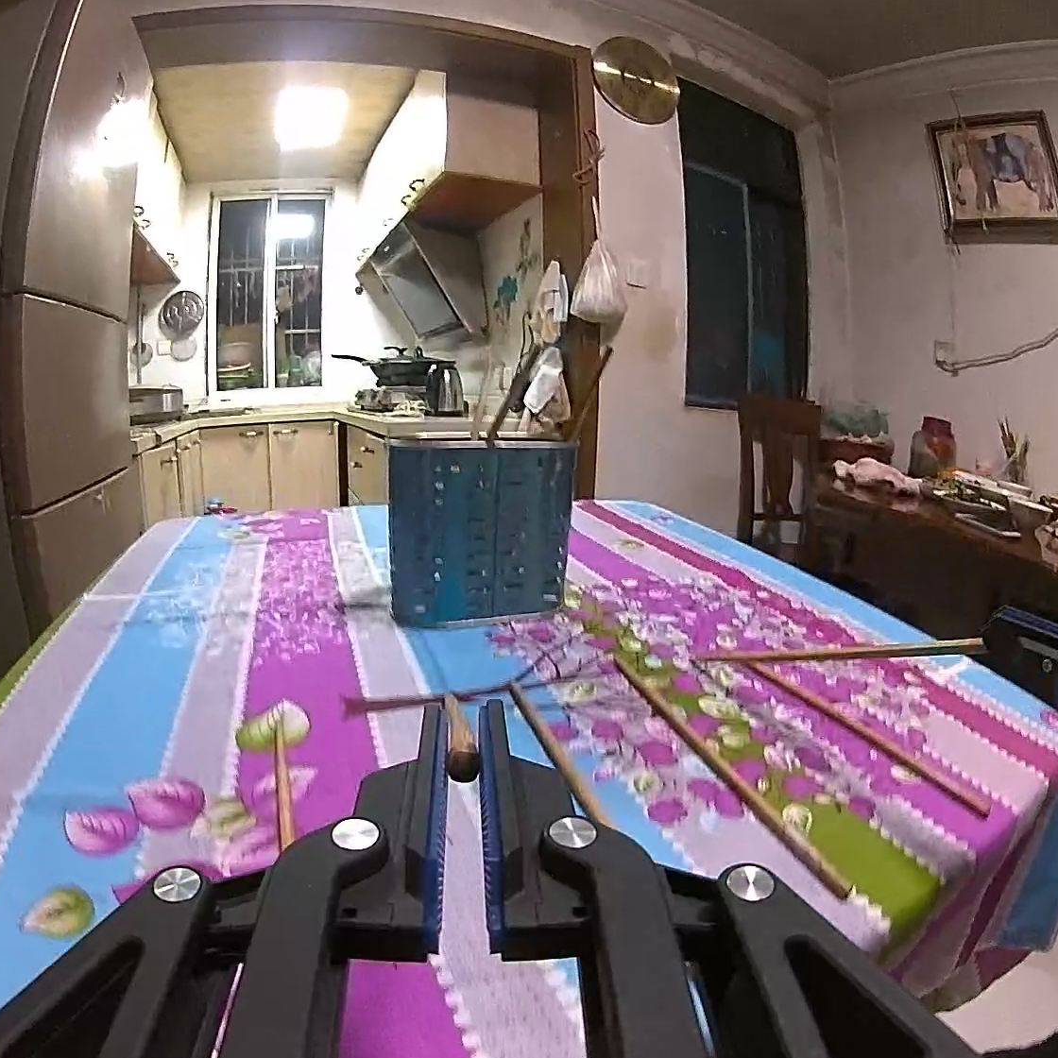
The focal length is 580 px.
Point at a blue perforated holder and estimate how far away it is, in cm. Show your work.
Location: (479, 522)
Edges: (389, 532), (569, 532)
Apparent size = 569 - 389 = 180 px
Actual size ≈ 14.1 cm
Depth = focal length · actual size / apparent size = 580 · 14.1 / 180 = 45.4 cm
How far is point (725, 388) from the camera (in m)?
1.965
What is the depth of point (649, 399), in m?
1.765
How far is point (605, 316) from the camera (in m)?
1.583
